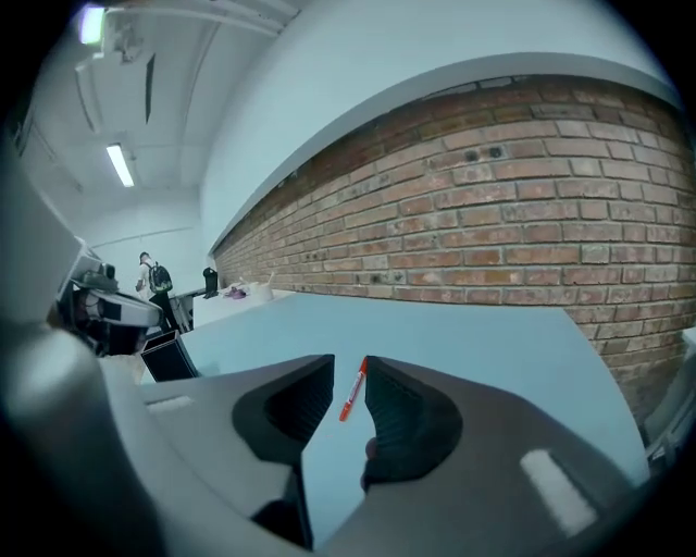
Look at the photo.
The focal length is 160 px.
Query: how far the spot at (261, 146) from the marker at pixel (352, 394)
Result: 111.9 cm
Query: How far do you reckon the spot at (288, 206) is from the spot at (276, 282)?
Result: 55.6 cm
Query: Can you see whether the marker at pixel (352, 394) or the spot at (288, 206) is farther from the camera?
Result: the spot at (288, 206)
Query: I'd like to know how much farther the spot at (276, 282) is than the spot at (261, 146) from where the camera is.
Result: 44.8 cm
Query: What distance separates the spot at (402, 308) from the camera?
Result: 50.3 cm
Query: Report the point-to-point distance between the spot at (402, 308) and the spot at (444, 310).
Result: 12.6 cm
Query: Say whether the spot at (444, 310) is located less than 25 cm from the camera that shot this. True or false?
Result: false
